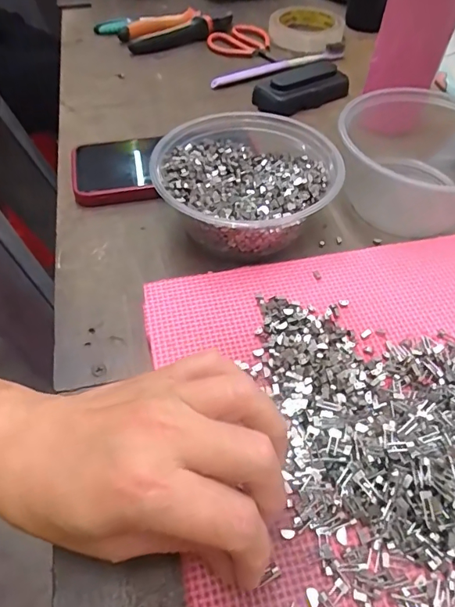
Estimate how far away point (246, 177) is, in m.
0.32
